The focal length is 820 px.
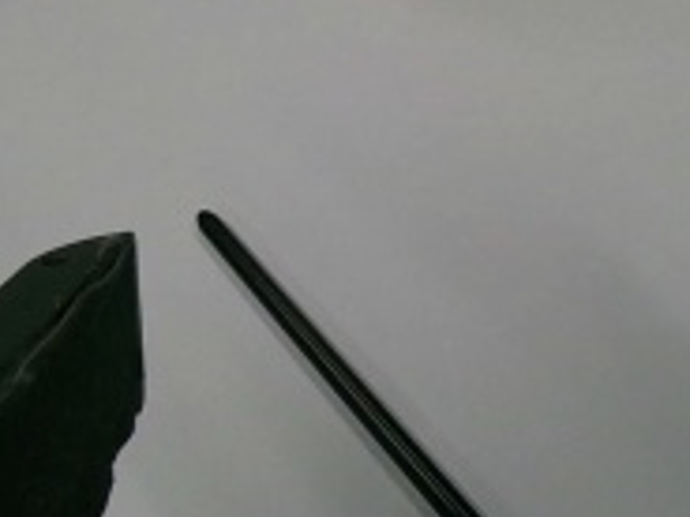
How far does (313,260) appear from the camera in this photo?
7.76 inches

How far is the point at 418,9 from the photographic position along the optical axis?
246 mm

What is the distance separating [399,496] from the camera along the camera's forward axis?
0.161 metres

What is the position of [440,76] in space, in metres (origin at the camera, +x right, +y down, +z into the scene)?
(0.027, -0.052, 0.228)

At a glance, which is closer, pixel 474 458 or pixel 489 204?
pixel 474 458

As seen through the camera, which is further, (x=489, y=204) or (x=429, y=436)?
(x=489, y=204)

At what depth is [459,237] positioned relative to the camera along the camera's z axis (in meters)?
0.195

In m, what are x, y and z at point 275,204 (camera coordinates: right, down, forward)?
(-0.018, -0.014, 0.209)

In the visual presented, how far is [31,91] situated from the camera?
249 mm

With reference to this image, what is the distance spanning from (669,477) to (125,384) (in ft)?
0.366

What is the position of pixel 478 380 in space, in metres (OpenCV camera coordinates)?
(0.028, 0.026, 0.173)

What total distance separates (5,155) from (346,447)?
0.442ft

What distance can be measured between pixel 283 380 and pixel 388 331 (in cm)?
2.5

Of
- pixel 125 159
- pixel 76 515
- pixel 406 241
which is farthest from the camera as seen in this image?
pixel 125 159

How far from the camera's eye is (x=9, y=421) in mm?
67

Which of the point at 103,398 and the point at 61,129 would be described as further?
the point at 61,129

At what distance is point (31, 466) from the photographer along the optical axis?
7.1cm

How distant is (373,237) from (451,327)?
0.031 meters

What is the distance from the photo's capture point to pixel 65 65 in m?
0.253

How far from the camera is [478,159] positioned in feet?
0.685

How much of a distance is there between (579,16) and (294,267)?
0.116 metres

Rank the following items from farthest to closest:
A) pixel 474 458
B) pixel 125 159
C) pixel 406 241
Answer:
1. pixel 125 159
2. pixel 406 241
3. pixel 474 458
